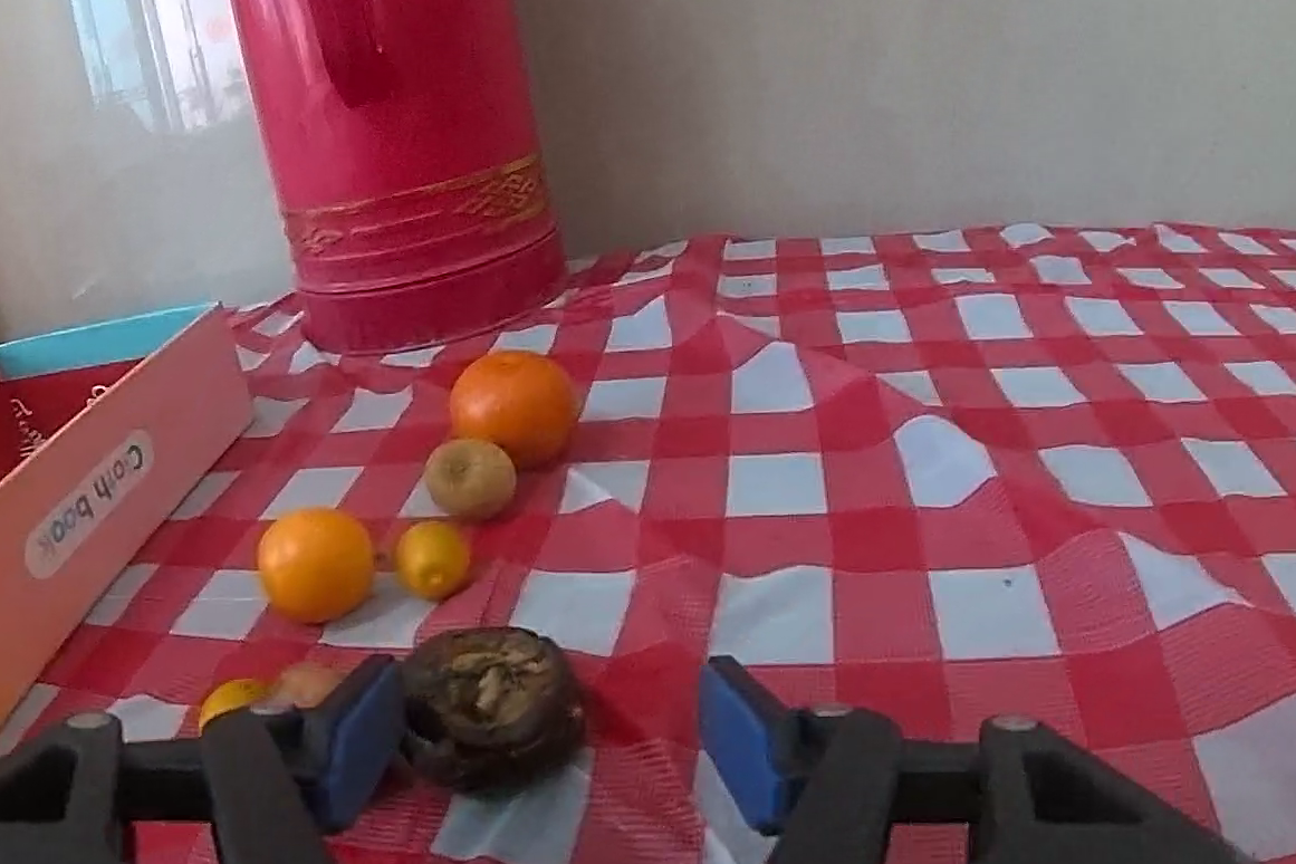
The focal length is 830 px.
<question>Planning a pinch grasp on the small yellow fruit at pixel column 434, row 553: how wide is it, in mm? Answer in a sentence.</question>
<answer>Side to side, the width of the small yellow fruit at pixel column 434, row 553 is about 21 mm.</answer>
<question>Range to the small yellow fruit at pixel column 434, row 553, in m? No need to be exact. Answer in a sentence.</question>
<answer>From the lens, the small yellow fruit at pixel column 434, row 553 is about 0.21 m away.</answer>
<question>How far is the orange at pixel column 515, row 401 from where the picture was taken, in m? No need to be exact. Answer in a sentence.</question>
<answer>The orange at pixel column 515, row 401 is at a depth of 0.26 m.</answer>
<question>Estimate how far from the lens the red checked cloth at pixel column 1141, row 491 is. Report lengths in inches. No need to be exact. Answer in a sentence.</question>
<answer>The camera sees the red checked cloth at pixel column 1141, row 491 at a depth of 8 in.</answer>
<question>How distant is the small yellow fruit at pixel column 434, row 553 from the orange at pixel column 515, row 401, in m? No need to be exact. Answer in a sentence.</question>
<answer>The straight-line distance between the orange at pixel column 515, row 401 and the small yellow fruit at pixel column 434, row 553 is 0.06 m.</answer>
